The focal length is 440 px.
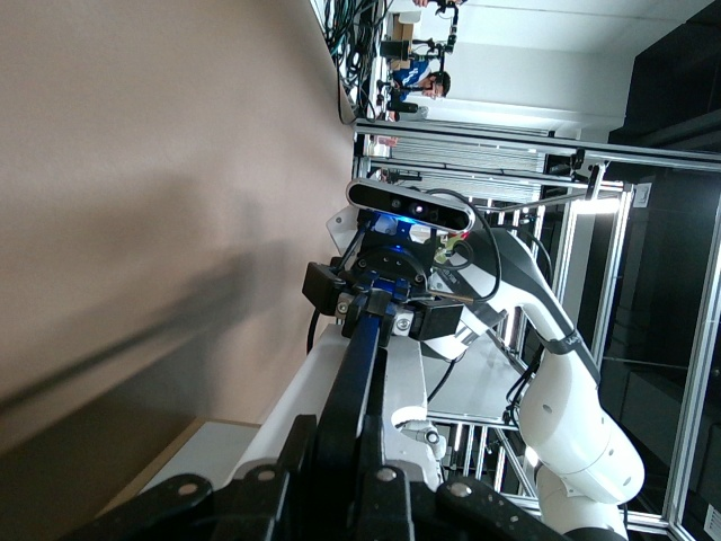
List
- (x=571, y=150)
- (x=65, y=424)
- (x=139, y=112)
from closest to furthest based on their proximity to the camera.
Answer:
(x=65, y=424)
(x=139, y=112)
(x=571, y=150)

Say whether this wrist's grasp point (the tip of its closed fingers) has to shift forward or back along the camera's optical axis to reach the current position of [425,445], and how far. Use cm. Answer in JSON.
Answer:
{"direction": "forward", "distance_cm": 2.4}

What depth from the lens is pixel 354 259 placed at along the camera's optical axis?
373mm

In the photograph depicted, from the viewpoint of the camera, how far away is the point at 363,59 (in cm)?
111.7

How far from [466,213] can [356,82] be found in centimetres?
100.0

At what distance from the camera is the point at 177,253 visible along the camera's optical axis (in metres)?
0.349

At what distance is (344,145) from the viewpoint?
1.231 metres

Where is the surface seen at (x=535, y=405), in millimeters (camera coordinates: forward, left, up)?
(633, -250, -189)

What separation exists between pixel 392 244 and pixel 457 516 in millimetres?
286

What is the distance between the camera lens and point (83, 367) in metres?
0.253

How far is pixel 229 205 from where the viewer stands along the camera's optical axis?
44.2 centimetres

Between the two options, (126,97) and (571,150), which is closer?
(126,97)

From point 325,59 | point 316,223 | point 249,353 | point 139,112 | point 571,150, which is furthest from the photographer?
point 571,150

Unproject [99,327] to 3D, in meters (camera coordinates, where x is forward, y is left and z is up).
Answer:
(0.262, 0.160, -0.031)

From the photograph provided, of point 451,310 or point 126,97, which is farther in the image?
point 451,310

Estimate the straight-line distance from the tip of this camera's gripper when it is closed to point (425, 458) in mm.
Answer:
39

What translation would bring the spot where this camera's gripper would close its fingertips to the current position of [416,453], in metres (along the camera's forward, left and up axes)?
(0.014, -0.032, -0.011)

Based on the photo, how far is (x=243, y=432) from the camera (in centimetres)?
39.3

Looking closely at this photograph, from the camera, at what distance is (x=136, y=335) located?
303 mm

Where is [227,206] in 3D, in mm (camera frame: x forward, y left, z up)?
(439, 138, 69)

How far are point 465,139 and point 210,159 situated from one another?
3.555 ft

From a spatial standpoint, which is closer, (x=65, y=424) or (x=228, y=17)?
(x=65, y=424)

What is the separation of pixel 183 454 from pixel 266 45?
0.433 metres

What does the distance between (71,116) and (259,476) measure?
0.210 meters

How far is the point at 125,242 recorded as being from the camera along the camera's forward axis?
0.913ft

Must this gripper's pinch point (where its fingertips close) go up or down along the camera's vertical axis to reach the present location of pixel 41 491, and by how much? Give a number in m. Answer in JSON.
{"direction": "down", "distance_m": 0.053}
